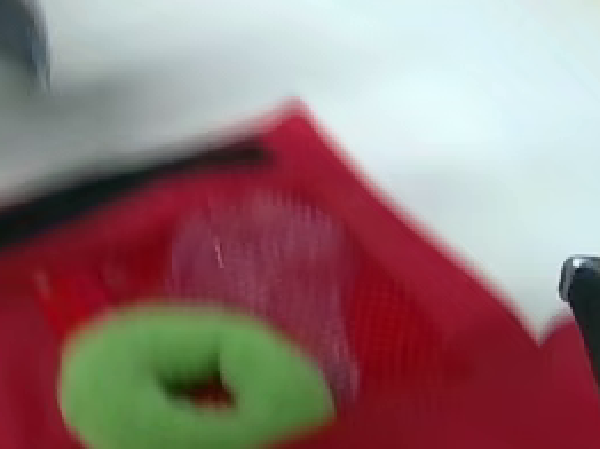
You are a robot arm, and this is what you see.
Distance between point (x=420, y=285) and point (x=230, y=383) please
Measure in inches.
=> 3.7 in
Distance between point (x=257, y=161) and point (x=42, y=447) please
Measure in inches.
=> 5.9 in
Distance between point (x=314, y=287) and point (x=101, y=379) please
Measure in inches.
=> 3.5 in
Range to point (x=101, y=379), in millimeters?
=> 237 mm
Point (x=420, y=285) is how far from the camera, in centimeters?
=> 31.7 cm
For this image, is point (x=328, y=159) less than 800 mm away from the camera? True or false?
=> true
